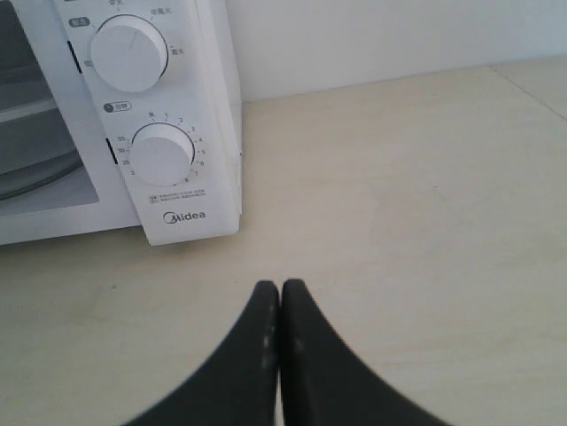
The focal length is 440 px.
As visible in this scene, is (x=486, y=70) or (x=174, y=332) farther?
(x=486, y=70)

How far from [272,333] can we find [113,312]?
0.305 m

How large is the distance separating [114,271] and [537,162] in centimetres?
42.8

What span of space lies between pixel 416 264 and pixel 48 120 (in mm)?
387

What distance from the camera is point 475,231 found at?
0.380 metres

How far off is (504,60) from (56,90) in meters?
0.610

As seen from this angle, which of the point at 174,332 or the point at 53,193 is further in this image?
the point at 53,193

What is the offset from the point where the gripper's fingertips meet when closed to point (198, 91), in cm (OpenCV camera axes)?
(-5.9, -10.4, 18.9)

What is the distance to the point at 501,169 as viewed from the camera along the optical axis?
0.448m

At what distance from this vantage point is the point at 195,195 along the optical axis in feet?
1.179

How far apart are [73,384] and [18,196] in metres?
0.211

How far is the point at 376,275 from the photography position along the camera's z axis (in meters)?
0.353

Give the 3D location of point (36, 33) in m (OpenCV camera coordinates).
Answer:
(-0.171, -0.112, 0.307)

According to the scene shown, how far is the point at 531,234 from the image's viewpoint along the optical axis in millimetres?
369

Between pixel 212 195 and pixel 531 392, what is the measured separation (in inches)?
10.14

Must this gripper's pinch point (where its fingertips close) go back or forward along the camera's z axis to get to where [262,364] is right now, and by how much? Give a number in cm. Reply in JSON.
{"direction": "back", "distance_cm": 4.3}

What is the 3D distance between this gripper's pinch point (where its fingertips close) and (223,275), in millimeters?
262

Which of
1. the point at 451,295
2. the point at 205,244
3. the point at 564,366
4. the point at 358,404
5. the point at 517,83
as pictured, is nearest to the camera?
the point at 358,404

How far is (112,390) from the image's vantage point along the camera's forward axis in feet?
0.981

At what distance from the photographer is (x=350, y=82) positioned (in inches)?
26.10

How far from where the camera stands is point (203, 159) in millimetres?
341

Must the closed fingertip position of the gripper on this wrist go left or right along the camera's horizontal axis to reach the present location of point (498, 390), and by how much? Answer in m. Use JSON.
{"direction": "right", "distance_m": 0.132}

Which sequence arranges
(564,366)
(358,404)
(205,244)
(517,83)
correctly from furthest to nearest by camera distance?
(517,83), (205,244), (564,366), (358,404)

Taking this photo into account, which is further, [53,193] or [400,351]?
[53,193]

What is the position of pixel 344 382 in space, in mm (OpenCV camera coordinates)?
(10, 30, 71)

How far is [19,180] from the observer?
17.56 inches

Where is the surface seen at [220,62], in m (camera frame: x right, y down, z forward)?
(-0.052, -0.111, 0.368)
